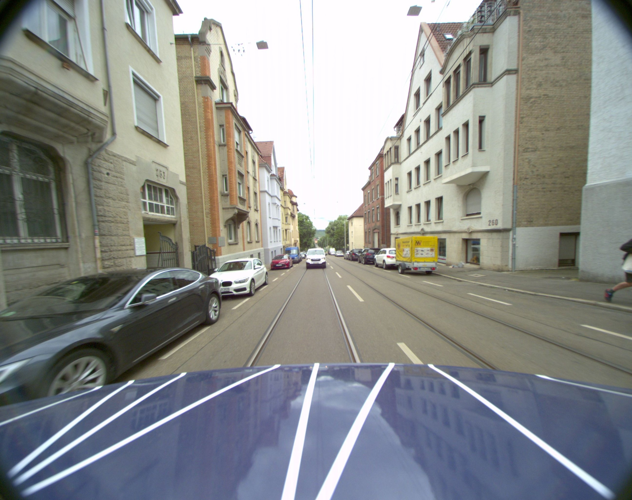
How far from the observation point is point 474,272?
39.7 feet

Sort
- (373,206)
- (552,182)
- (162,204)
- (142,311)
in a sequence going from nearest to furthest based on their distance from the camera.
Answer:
1. (142,311)
2. (162,204)
3. (552,182)
4. (373,206)

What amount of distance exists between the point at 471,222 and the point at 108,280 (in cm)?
1638

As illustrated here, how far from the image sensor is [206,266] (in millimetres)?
13464

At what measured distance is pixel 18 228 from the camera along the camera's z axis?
15.6ft

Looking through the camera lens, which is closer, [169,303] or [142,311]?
[142,311]

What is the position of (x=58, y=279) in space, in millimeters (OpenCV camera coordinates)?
(-6342, 673, 5447)

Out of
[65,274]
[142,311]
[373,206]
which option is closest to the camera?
[142,311]

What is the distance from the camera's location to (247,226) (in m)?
19.4

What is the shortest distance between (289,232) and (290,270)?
30.6m

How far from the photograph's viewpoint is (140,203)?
808 cm

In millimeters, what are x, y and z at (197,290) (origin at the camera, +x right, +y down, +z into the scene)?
(-2592, 816, 4788)

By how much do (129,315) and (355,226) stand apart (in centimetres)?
5097

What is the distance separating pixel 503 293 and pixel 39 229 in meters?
13.5

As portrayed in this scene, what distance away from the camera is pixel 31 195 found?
538 centimetres

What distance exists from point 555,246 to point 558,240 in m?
0.30

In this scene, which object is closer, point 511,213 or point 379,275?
point 511,213

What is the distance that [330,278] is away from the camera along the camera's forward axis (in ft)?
43.5

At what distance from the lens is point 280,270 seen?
68.3ft

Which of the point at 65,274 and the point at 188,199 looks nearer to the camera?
the point at 65,274

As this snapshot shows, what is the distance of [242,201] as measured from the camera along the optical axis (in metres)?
16.0

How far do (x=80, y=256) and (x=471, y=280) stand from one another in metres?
14.2

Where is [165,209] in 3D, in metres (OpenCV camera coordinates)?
(-6.53, -1.83, 9.52)
